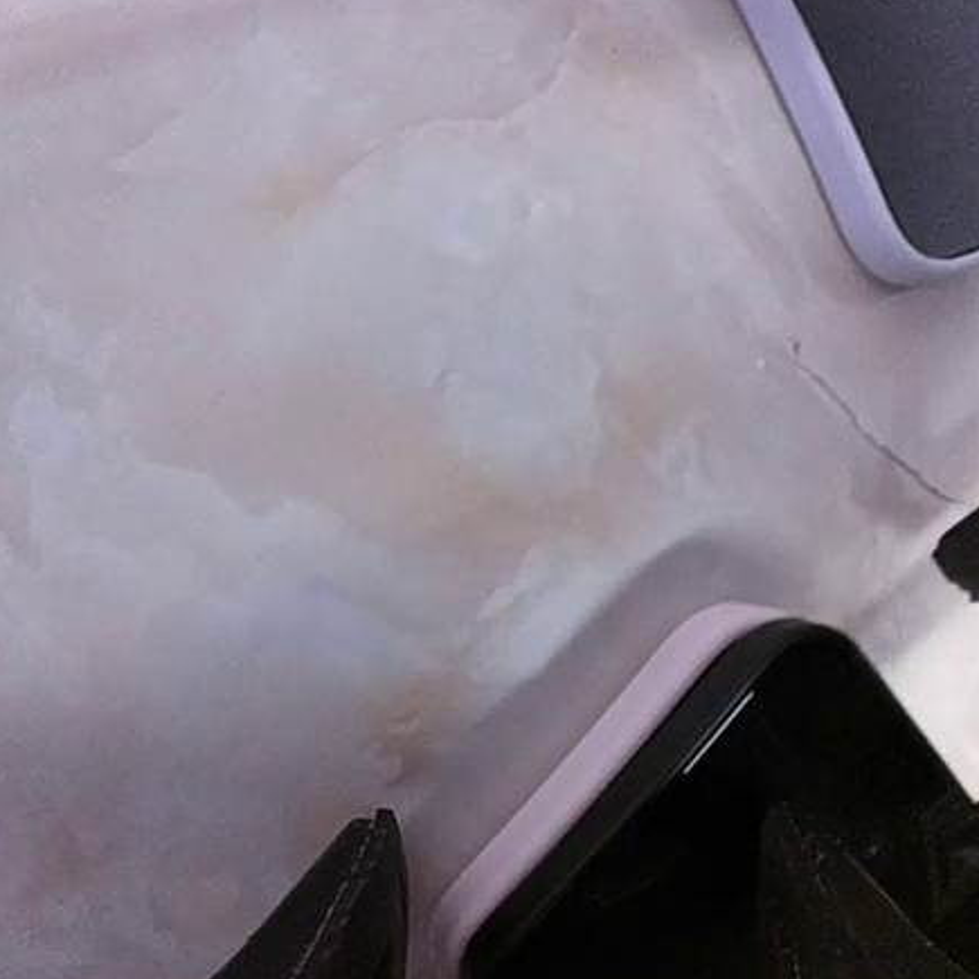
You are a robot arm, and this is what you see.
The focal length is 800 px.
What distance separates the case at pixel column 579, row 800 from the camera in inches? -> ~4 in
